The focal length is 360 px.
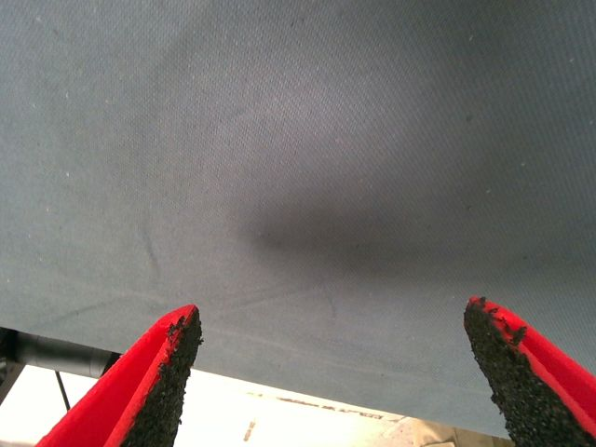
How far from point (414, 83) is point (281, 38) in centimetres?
3.7

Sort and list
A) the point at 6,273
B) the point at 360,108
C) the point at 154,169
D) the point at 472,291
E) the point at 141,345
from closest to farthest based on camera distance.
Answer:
the point at 141,345
the point at 360,108
the point at 154,169
the point at 472,291
the point at 6,273

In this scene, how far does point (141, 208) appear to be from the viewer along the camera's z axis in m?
0.13

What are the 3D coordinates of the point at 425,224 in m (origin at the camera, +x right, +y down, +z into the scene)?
(0.043, 0.002, 0.125)

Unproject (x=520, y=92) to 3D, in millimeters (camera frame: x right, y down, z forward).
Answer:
(57, -33, 93)

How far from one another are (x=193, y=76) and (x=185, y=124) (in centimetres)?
1.5

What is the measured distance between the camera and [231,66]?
96 mm

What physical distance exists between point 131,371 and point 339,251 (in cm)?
8.5

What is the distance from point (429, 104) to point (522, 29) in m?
0.03

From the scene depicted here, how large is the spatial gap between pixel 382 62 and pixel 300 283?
0.310ft

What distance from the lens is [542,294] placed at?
0.14 meters

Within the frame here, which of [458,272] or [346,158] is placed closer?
[346,158]

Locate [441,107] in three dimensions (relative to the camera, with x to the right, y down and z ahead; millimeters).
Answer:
(38, -30, 98)

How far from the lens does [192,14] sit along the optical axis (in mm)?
88

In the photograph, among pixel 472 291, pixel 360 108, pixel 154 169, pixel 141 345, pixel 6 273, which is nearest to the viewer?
pixel 141 345

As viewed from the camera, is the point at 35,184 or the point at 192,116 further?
the point at 35,184

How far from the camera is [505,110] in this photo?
0.316 feet

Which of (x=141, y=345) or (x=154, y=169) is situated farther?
(x=154, y=169)

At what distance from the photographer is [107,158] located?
0.12m

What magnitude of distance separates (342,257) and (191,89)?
80 millimetres

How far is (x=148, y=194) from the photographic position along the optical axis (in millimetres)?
128

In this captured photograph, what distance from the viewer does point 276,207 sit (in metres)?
0.13

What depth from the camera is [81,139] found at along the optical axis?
0.379 feet
